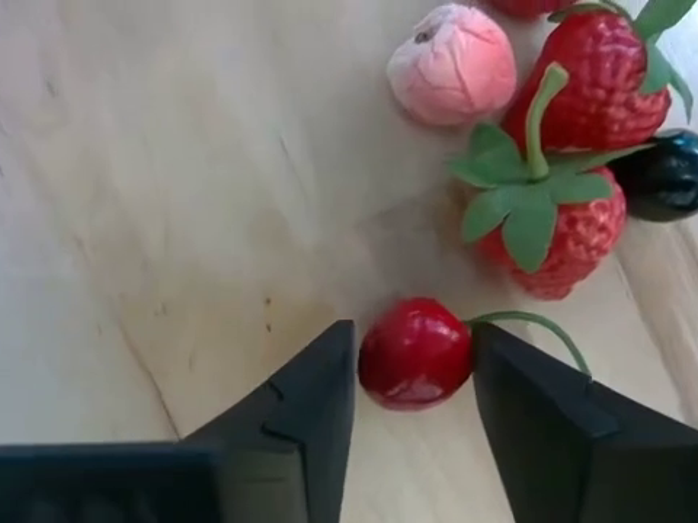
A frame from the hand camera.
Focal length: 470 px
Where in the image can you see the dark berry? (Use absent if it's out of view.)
(672,173)
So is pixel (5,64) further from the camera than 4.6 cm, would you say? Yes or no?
Yes
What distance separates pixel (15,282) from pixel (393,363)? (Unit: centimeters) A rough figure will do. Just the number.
9
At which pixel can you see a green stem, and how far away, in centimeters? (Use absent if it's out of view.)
(535,320), 12 cm
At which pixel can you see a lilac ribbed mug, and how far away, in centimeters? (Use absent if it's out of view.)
absent
